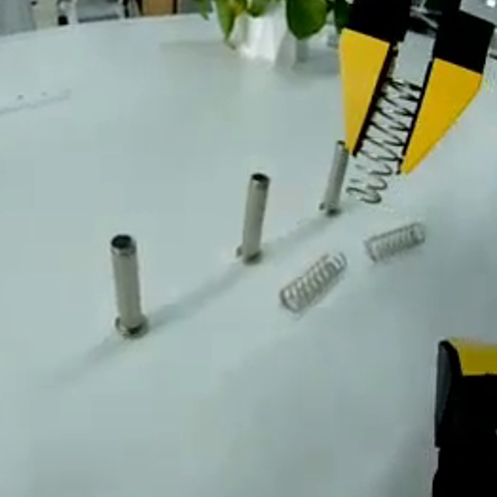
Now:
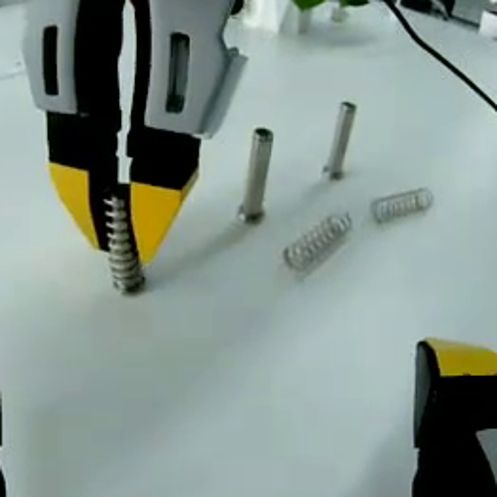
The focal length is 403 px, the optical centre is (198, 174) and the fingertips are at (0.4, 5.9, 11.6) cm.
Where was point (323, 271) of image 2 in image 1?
[319, 310]
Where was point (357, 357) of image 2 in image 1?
[353, 391]
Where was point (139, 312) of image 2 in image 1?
[140, 353]
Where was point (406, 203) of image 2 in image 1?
[401, 239]
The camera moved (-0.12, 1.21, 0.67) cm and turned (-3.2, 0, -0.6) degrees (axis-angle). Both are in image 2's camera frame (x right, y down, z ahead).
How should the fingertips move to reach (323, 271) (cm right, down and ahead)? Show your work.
In image 1: (319, 310)
Lens distortion: too large to triangulate
Estimated depth ≈ 20.9 cm
Right of the camera ≈ 6.8 cm
Down from the camera ≈ 5.4 cm
From the fingertips = (right, down, depth) − fingertips = (6.8, 5.4, 20.9) − (0.4, 5.9, 11.6) = (6.4, -0.5, 9.3) cm
Would the fingertips close on that exact spot? no
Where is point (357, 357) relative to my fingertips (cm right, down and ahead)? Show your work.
In image 1: (353, 391)
Lens distortion: too large to triangulate
Estimated depth ≈ 16.1 cm
Right of the camera ≈ 7.3 cm
Down from the camera ≈ 8.4 cm
From the fingertips = (right, down, depth) − fingertips = (7.3, 8.4, 16.1) − (0.4, 5.9, 11.6) = (6.9, 2.5, 4.5) cm
Would the fingertips close on that exact spot? no
